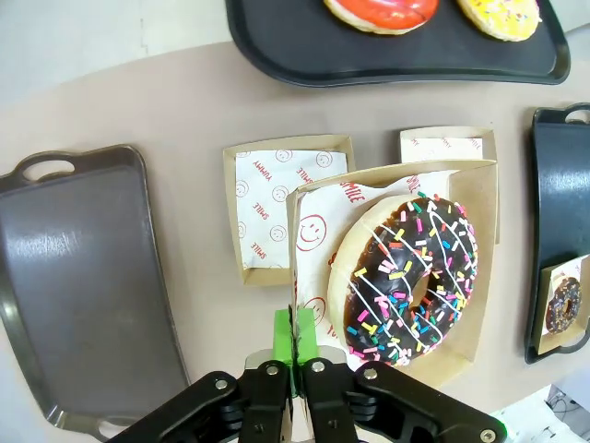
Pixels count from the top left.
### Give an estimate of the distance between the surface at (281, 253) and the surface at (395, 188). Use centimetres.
23.1

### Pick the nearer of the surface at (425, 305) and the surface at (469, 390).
surface at (425, 305)

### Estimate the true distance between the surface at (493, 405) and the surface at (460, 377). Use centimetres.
12.4

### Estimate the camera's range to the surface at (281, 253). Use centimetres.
36.9

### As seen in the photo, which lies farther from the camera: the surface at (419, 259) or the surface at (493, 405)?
surface at (493, 405)

